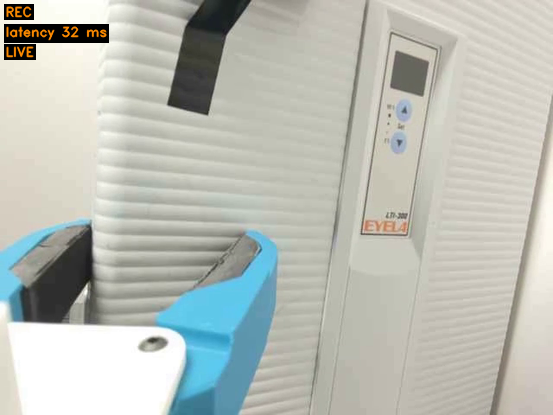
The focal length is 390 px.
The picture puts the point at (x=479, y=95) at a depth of 22.0 centimeters.
